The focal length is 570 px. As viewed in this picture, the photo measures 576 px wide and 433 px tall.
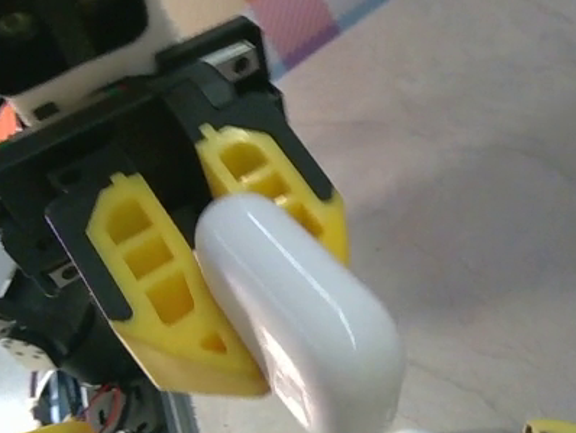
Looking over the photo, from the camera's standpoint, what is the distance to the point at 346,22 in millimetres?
772

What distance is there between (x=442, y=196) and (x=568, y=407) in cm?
20.0

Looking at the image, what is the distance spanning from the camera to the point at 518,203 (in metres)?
0.44

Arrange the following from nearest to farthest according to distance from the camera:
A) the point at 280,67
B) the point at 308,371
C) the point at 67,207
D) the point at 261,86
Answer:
the point at 308,371
the point at 67,207
the point at 261,86
the point at 280,67

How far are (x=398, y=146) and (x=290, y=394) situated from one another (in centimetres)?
44.6

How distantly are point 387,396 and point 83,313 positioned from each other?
405 millimetres

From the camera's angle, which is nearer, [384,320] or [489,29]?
[384,320]

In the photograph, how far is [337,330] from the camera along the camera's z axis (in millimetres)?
100

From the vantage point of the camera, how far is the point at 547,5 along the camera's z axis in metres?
0.56

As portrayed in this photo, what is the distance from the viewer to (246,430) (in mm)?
430

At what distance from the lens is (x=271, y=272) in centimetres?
11.0

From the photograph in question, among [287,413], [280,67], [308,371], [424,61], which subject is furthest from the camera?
[280,67]

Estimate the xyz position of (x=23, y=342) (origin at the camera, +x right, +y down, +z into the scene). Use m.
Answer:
(-0.203, 0.097, 0.437)

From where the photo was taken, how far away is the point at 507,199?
1.466 feet

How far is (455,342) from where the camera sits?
39.4 cm

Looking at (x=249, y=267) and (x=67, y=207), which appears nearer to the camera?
(x=249, y=267)

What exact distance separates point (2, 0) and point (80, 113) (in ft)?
0.17

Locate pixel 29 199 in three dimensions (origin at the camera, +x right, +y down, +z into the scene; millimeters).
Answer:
(-74, -5, 165)

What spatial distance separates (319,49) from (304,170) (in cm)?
59.3

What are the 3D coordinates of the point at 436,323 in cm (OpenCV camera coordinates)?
(10.8, 7.8, 41.0)

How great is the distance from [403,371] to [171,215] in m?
0.11

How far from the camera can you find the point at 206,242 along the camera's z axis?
0.12 meters
